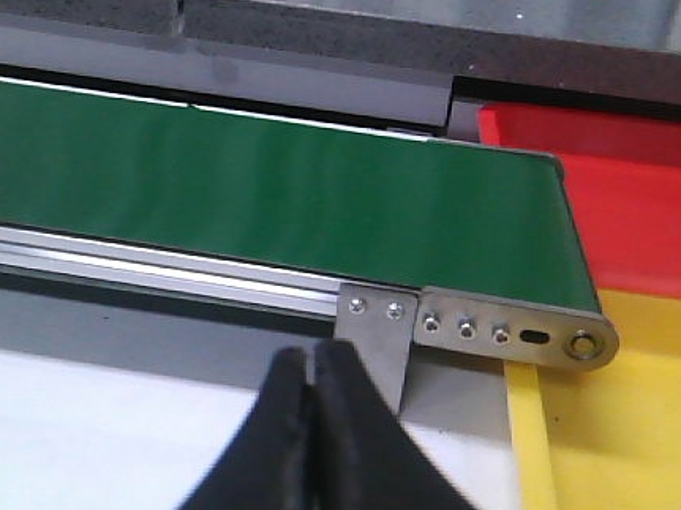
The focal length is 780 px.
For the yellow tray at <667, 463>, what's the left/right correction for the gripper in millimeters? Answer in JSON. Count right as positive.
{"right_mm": 151}
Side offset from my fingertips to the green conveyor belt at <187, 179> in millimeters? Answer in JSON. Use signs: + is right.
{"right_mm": -65}
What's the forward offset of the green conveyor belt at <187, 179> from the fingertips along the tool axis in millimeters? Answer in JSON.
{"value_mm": 268}
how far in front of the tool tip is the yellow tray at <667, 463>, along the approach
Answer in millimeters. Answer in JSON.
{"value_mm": 179}
